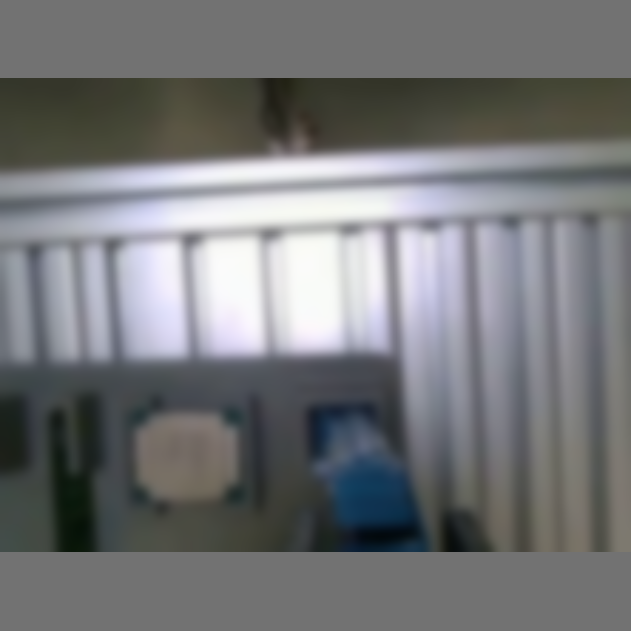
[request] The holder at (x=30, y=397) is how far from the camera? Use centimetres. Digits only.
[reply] 27.3
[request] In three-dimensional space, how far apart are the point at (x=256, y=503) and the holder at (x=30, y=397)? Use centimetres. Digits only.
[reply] 12.1
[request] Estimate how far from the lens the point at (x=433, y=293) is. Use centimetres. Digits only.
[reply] 27.7
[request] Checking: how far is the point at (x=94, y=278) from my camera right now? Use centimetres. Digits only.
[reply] 28.2
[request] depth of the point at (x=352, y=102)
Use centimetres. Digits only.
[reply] 110.0
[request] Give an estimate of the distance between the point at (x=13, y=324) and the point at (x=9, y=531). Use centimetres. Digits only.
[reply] 10.3
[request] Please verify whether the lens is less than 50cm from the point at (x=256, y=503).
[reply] yes
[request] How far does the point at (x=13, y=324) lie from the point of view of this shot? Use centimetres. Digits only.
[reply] 28.3
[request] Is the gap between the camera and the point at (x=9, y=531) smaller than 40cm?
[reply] yes
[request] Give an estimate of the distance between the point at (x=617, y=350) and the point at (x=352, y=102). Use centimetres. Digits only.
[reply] 93.5
